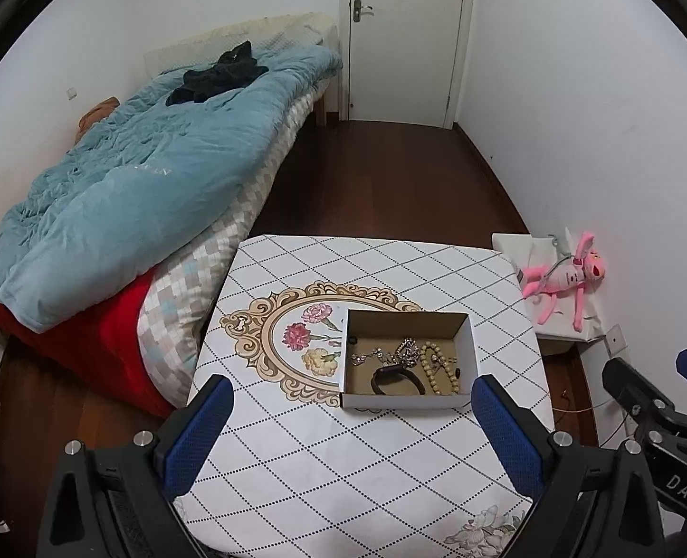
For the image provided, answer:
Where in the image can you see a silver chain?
(403, 352)

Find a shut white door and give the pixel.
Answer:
(400, 40)

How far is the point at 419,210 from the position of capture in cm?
139.0

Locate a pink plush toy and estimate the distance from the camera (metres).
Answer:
[567, 278], 0.754 metres

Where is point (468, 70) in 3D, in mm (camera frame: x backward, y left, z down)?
(-1647, -930, -1608)

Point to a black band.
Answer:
[398,380]

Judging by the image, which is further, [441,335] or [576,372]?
[576,372]

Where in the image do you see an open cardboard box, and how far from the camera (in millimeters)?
(407,323), 416 millimeters

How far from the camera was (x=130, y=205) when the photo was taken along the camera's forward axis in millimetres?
418

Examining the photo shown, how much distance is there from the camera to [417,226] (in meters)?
1.313

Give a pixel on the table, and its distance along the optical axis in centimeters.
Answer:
(348, 468), 32.3 centimeters

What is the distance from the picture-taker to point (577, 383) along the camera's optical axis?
74.4 cm

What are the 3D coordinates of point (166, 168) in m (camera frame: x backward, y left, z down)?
(-0.484, 0.360, -0.228)

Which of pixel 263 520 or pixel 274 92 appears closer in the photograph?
pixel 263 520

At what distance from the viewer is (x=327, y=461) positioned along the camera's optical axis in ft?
1.081

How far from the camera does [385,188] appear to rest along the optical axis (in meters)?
1.506

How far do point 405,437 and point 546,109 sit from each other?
4.542ft

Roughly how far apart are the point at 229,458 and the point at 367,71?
2.379 m

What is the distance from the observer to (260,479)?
0.308m

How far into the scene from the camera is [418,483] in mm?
305

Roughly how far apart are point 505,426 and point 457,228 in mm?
1368

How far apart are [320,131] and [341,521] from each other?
2.248 m

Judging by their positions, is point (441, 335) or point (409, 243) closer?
point (441, 335)
